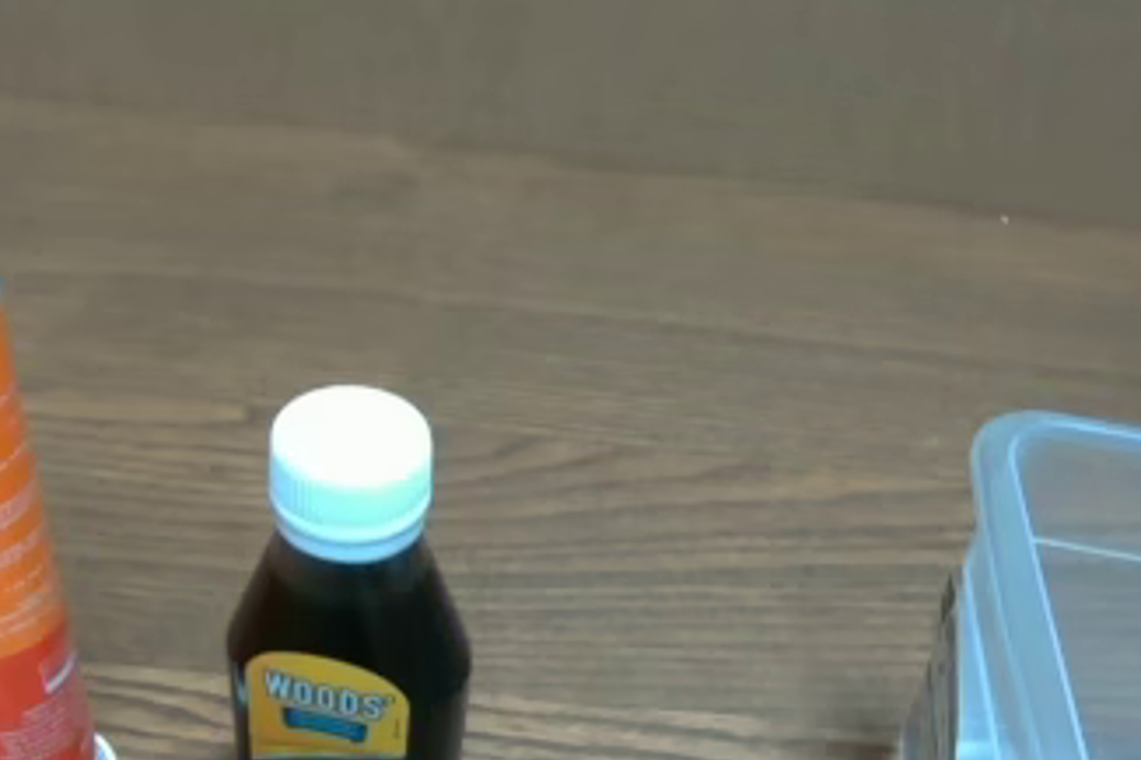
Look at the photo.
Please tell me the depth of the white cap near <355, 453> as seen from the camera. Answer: 20.4 cm
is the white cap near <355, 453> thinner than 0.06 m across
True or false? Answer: True
